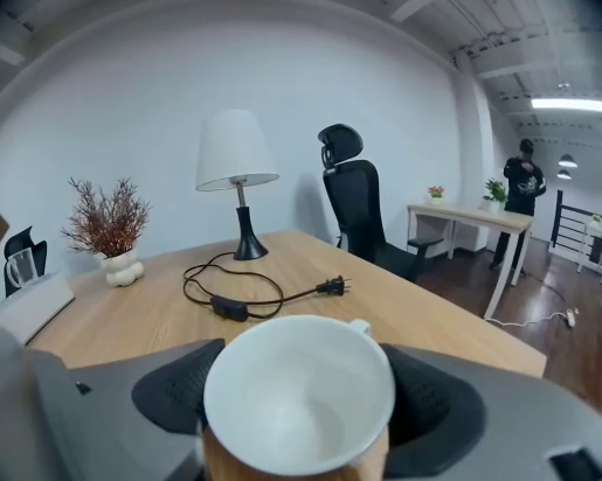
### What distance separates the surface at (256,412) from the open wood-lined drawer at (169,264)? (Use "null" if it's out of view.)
null

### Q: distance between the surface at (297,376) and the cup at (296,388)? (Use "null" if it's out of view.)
~0.007 meters

